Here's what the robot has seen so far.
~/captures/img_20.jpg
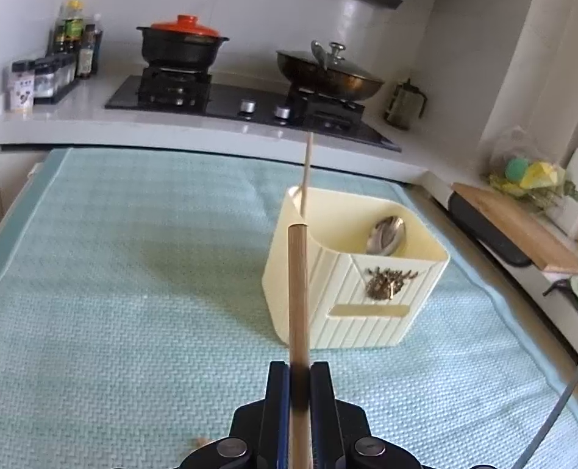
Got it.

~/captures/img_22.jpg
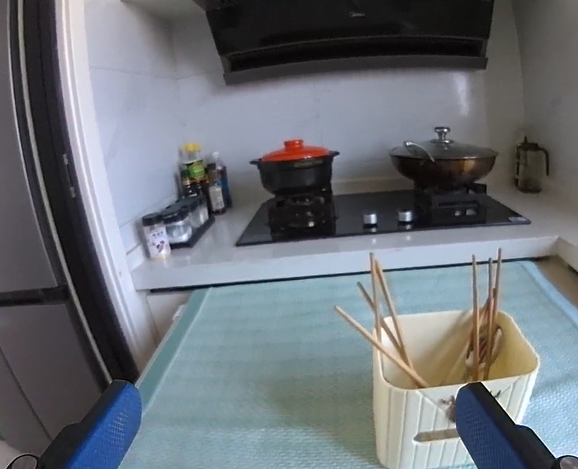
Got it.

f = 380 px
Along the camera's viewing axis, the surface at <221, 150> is 132.9 cm out.
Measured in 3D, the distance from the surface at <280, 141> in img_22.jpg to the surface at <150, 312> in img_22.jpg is 73.6 cm.
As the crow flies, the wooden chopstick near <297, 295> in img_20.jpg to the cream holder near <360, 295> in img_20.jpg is 21.5 cm.
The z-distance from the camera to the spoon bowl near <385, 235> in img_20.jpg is 45.5 cm.
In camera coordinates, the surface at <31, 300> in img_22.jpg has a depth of 85.9 cm.
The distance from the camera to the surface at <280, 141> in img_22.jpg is 130.8 cm.
